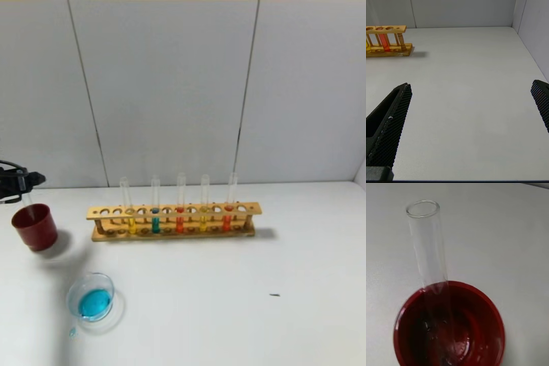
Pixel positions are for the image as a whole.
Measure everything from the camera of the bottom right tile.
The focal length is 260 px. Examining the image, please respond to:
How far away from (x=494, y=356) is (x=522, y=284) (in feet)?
0.431

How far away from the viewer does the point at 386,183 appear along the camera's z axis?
31.6 cm

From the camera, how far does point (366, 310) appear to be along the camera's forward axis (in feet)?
0.885

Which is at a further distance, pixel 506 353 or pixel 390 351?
pixel 506 353

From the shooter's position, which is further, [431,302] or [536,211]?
[536,211]

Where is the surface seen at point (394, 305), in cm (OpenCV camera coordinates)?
(-6.9, 3.4, 27.7)

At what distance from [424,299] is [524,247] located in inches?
6.53

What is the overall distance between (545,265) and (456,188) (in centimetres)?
14.7

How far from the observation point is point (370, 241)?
0.293 metres

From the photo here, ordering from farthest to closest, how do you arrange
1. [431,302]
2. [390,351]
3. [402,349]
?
[390,351] → [431,302] → [402,349]

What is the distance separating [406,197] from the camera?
315 mm

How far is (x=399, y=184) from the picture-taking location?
1.043ft

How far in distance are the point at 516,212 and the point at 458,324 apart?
163 millimetres

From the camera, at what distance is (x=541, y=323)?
0.298 metres

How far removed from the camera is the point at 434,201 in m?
0.319

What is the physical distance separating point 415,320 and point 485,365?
0.074 metres

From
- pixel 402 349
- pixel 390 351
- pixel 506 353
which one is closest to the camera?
pixel 402 349

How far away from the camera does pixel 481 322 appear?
8.96 inches

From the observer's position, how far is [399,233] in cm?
30.1

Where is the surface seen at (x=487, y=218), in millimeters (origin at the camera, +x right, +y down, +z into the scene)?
(37, -70, 324)

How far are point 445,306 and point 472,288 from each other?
4.7 cm

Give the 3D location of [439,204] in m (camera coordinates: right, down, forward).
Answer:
(-0.023, -0.087, 0.319)

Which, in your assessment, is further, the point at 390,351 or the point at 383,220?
the point at 383,220
